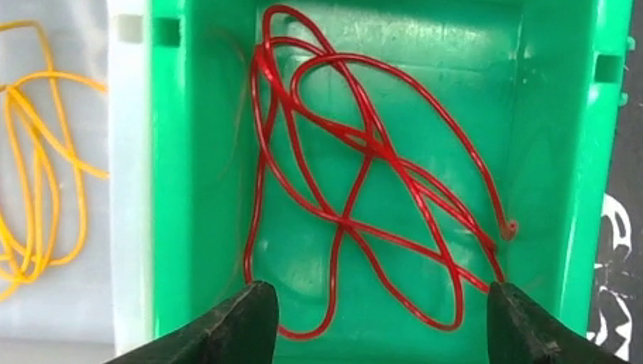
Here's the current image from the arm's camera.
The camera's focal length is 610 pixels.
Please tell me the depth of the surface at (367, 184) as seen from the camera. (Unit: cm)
Approx. 23.9 cm
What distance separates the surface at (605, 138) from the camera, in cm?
Approx. 15.4 cm
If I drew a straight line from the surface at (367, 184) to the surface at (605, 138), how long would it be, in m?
Approx. 0.103 m
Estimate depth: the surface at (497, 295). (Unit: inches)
Approx. 5.0 in
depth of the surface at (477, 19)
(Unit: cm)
Approx. 22.5 cm
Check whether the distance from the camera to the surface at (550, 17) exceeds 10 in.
No
